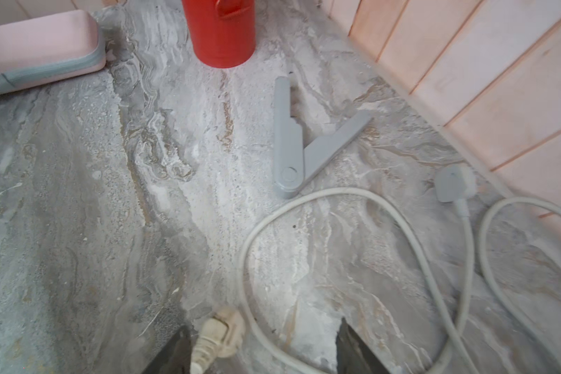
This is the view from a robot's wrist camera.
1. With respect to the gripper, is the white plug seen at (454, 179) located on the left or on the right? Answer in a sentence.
In this image, the white plug seen at (454, 179) sits on the gripper's right.
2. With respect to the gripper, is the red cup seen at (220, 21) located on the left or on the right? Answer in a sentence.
In this image, the red cup seen at (220, 21) sits on the gripper's left.
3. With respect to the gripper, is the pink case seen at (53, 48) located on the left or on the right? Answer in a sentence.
In this image, the pink case seen at (53, 48) sits on the gripper's left.
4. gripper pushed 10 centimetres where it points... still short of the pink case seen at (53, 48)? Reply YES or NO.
YES.
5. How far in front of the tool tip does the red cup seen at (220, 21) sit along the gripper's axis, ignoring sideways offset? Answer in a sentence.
The remaining forward travel before the fingers are even with the red cup seen at (220, 21) is 0.274 metres.
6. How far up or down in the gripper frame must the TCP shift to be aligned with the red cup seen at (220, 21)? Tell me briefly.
Move 0.147 metres up.
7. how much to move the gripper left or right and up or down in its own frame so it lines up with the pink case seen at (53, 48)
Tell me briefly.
The gripper should go 0.266 metres left and 0.122 metres up.
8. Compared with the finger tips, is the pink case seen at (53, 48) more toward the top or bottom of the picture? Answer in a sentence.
The pink case seen at (53, 48) is nearer the top of the picture than the finger tips.
